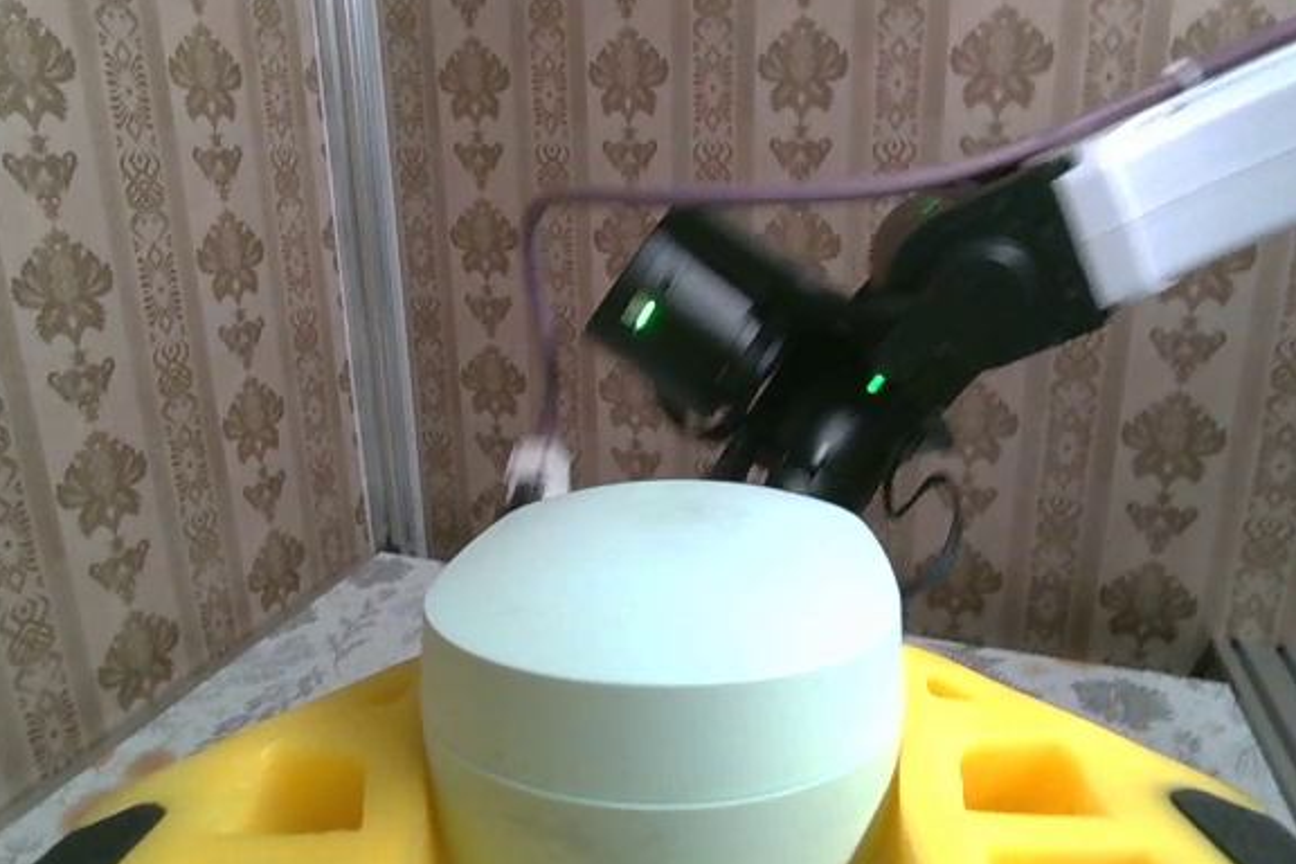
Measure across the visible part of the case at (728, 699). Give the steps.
Physical size ≈ 3.7 cm
Endpoints: (421, 699), (901, 699)
Size in pixels = 901 - 421 = 480 px
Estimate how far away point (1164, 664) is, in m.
0.682
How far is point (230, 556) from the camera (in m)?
0.708
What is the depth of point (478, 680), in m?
0.062
